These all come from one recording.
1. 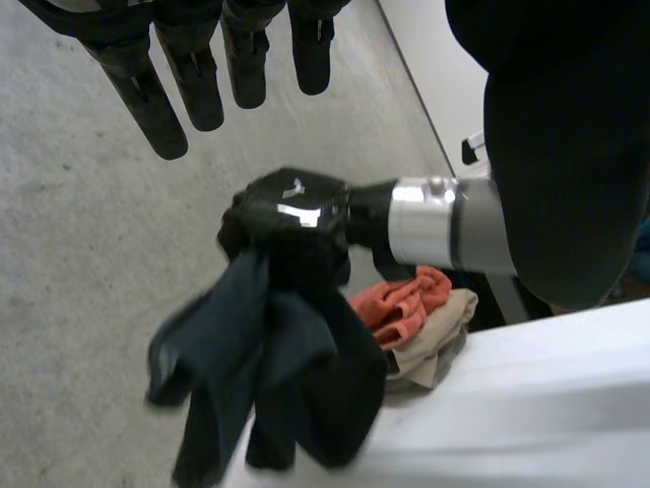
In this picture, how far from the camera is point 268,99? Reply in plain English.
The depth of point 268,99 is 126.6 centimeters.

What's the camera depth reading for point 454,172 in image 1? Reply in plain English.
The distance between the camera and point 454,172 in image 1 comes out to 263.1 centimeters.

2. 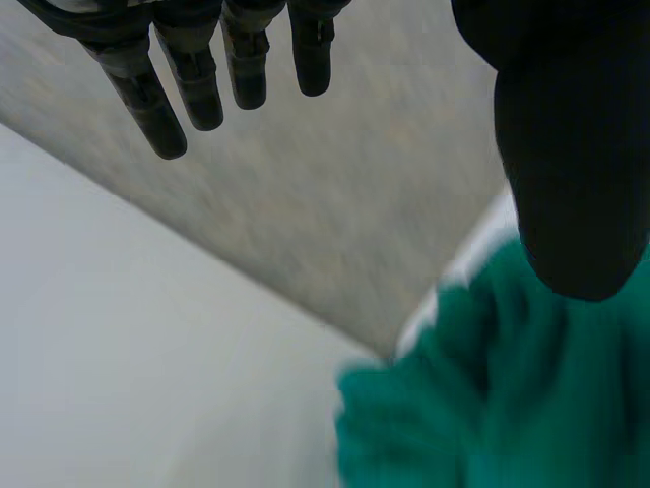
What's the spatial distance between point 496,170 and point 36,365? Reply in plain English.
Going straight from point 496,170 to point 36,365 covers 53.1 centimeters.

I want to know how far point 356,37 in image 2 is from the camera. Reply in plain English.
Measured from the camera, point 356,37 in image 2 is 45.7 centimeters away.

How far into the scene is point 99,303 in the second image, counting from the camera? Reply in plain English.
Measured from the camera, point 99,303 in the second image is 41.2 centimeters away.

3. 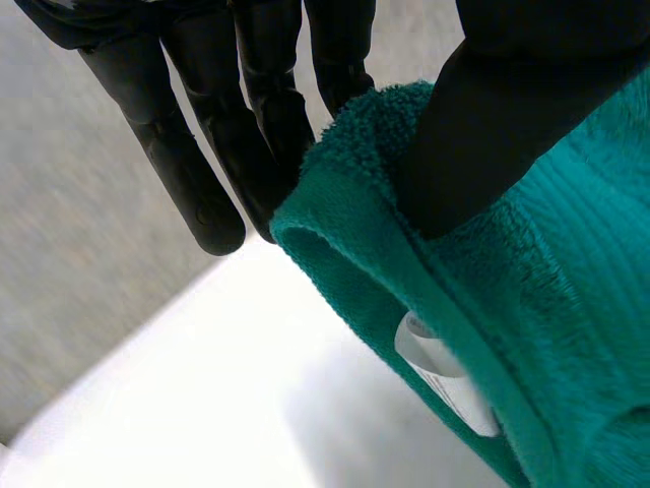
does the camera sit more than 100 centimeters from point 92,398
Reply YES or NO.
NO.

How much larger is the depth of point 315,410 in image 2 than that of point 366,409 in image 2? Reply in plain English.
How much farther point 315,410 in image 2 is than point 366,409 in image 2 from the camera: 18.7 centimeters.

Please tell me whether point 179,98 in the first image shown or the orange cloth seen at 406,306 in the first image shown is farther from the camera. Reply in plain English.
Checking point 179,98 in the first image shown against the orange cloth seen at 406,306 in the first image shown, the farther from the camera turns out to be point 179,98 in the first image shown.

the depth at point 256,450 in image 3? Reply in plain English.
The camera sees point 256,450 in image 3 at a depth of 27.5 centimeters.

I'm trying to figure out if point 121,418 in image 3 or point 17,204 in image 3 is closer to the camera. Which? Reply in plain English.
Of the two, point 121,418 in image 3 and point 17,204 in image 3, the one nearest the camera is point 121,418 in image 3.

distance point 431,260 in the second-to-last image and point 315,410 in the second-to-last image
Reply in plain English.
Measured point to point, point 431,260 in the second-to-last image and point 315,410 in the second-to-last image are 22.9 centimeters apart.

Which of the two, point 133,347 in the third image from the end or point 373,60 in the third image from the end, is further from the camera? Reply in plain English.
Comparing point 373,60 in the third image from the end and point 133,347 in the third image from the end, the more distant object is point 373,60 in the third image from the end.

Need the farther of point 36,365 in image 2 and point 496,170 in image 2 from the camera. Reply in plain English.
Of point 36,365 in image 2 and point 496,170 in image 2, the one farther from the camera is point 496,170 in image 2.

